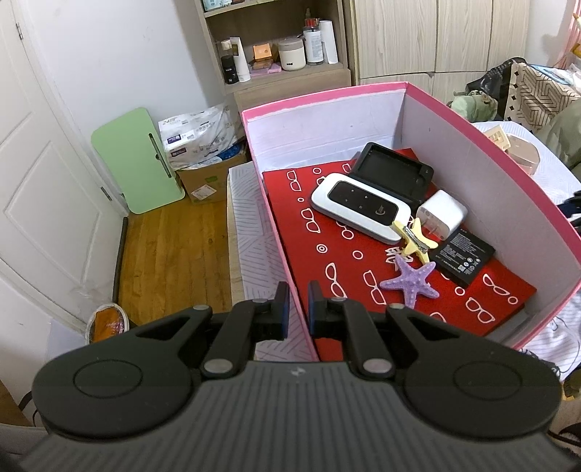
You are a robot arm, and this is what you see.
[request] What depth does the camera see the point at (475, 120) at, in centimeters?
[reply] 100.3 centimeters.
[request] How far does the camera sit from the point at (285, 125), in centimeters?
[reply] 29.4 centimeters.
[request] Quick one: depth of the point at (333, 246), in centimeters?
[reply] 23.9 centimeters.
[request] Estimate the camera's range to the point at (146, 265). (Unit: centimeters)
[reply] 123.4 centimeters.
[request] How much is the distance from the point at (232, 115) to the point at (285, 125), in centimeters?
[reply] 96.2 centimeters.
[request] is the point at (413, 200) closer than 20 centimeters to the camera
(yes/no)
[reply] No.
